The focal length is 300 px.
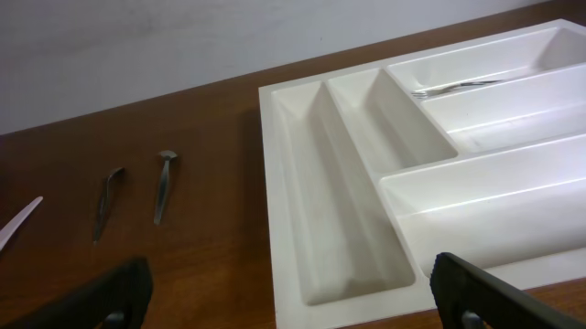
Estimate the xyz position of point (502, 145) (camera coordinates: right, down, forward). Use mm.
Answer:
(229, -22, 325)

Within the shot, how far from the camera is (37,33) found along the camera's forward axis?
0.522m

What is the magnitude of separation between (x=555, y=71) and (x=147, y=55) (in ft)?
2.061

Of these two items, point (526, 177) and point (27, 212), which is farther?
point (27, 212)

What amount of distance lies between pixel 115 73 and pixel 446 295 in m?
0.665

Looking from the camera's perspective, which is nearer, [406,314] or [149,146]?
[406,314]

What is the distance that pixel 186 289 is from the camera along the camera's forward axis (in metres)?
0.262

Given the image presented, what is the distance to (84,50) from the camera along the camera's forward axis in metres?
0.546

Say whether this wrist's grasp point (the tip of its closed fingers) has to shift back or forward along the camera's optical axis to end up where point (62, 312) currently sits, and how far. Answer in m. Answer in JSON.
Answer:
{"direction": "back", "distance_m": 0.034}

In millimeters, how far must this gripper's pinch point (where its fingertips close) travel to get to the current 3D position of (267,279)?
174

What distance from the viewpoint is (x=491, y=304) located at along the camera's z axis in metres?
0.068

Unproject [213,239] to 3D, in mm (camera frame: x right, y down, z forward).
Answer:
(-81, 75, 298)

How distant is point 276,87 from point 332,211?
215mm

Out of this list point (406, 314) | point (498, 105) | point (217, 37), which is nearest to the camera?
point (406, 314)

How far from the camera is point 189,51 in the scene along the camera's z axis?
0.575 metres

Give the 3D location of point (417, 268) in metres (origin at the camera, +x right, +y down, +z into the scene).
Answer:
(0.086, 0.072, 0.207)

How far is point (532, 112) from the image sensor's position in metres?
0.348

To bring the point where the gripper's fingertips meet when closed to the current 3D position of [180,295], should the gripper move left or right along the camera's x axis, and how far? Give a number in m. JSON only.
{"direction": "left", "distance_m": 0.099}

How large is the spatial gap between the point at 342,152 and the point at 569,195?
21.7 centimetres

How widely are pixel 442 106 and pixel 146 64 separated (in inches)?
20.92

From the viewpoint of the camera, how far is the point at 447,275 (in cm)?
8.7

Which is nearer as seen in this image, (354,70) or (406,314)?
(406,314)

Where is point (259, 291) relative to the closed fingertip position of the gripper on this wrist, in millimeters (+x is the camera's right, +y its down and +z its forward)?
(-28, 72, 153)

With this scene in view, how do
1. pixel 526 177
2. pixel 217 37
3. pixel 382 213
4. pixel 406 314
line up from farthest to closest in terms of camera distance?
pixel 217 37, pixel 526 177, pixel 382 213, pixel 406 314

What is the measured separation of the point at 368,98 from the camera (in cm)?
42.9

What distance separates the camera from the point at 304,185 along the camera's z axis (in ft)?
1.130

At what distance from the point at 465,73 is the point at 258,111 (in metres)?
0.313
